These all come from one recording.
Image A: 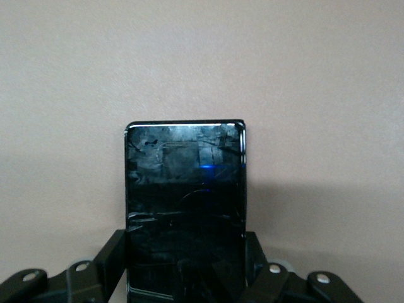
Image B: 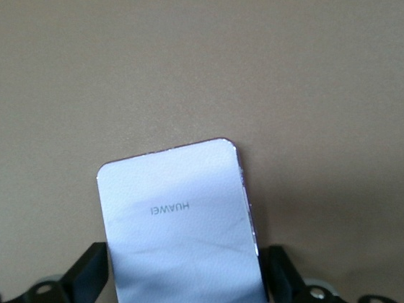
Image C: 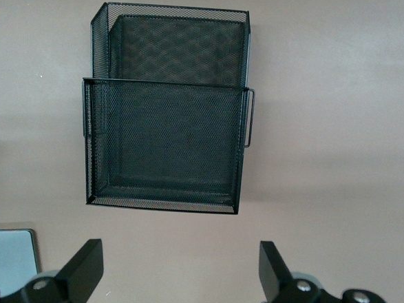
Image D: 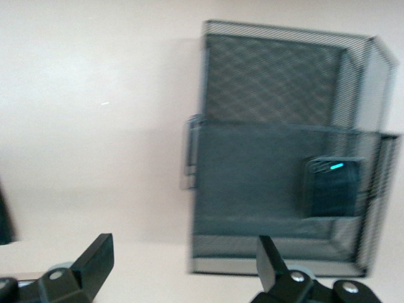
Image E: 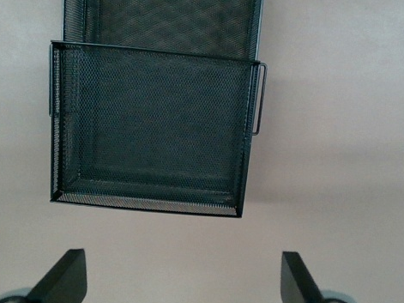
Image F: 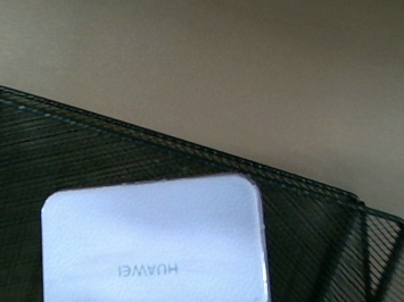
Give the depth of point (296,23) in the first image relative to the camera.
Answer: About 0.153 m.
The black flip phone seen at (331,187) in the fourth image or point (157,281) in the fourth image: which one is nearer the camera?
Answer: The black flip phone seen at (331,187) in the fourth image.
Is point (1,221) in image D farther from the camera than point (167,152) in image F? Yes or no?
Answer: Yes.
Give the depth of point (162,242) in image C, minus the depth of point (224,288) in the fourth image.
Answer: 0.104 m.
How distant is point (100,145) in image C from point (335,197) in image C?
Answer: About 0.490 m.
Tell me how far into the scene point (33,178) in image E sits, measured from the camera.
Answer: About 0.579 m.
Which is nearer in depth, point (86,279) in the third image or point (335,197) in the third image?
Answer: Point (86,279) in the third image.
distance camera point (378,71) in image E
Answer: About 0.537 m.
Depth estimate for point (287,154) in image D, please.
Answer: About 0.322 m.
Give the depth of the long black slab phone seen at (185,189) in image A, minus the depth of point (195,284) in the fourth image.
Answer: -0.359 m.
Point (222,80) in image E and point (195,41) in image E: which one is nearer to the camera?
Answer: Point (222,80) in image E.
